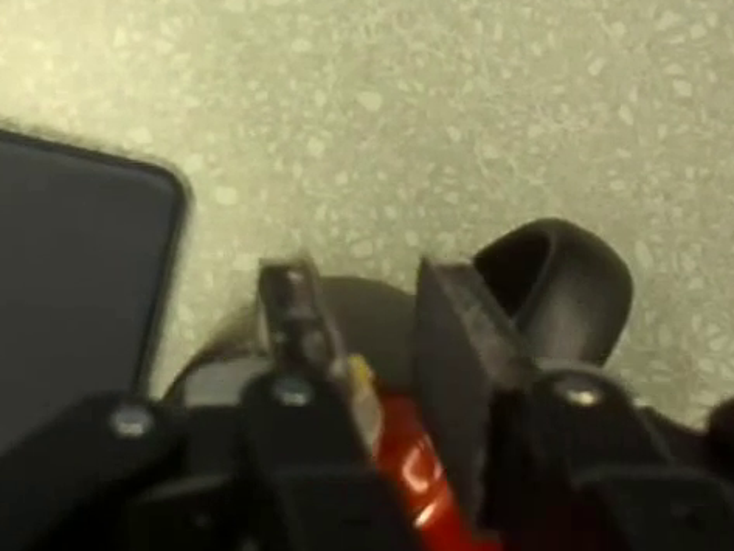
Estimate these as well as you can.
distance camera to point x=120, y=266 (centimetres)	25.7
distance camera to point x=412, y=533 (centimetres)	10.1
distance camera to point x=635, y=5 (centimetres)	25.4
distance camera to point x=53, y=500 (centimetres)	10.5
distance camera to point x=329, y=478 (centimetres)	10.6
